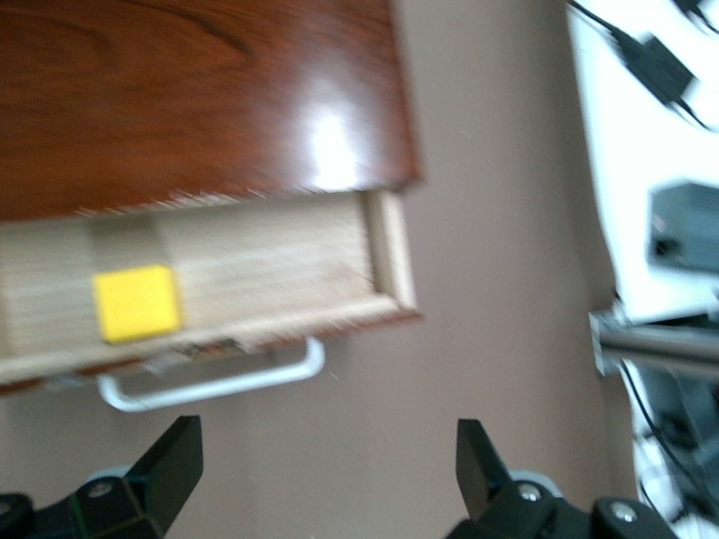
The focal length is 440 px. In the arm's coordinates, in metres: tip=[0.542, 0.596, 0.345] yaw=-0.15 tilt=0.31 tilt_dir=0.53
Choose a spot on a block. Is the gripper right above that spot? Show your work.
Block: pixel (137, 303)
Where the gripper would land: (278, 346)
Offset right in the picture ~ -0.114 m
Offset up in the picture ~ 0.049 m
Picture right, in the arm's axes = (cos(yaw), sin(yaw)) = (cos(-0.15), sin(-0.15)) = (0.989, -0.149)
Picture up, in the arm's axes = (-sin(yaw), cos(yaw)) = (0.149, 0.989)
Move = offset right * picture right + offset up * picture up = -0.114 * (0.989, -0.149) + 0.049 * (0.149, 0.989) = (-0.105, 0.065) m
Goal = tip + move = (0.542, 0.596) + (-0.105, 0.065) = (0.437, 0.661) m
Length of the move = sqrt((-0.105)**2 + 0.065**2) = 0.123 m
Lined up (within 0.02 m)? 0.123 >= 0.02, so no
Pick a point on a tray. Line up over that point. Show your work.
Tray: pixel (388, 264)
Where the gripper would land: (278, 346)
Offset right in the picture ~ 0.084 m
Offset up in the picture ~ 0.080 m
Picture right, in the arm's axes = (cos(yaw), sin(yaw)) = (cos(-0.15), sin(-0.15)) = (0.989, -0.149)
Picture up, in the arm's axes = (-sin(yaw), cos(yaw)) = (0.149, 0.989)
Move = offset right * picture right + offset up * picture up = 0.084 * (0.989, -0.149) + 0.080 * (0.149, 0.989) = (0.095, 0.067) m
Goal = tip + move = (0.542, 0.596) + (0.095, 0.067) = (0.637, 0.663) m
Length of the move = sqrt(0.095**2 + 0.067**2) = 0.116 m
Already lined up (within 0.02 m)? 0.116 >= 0.02, so no
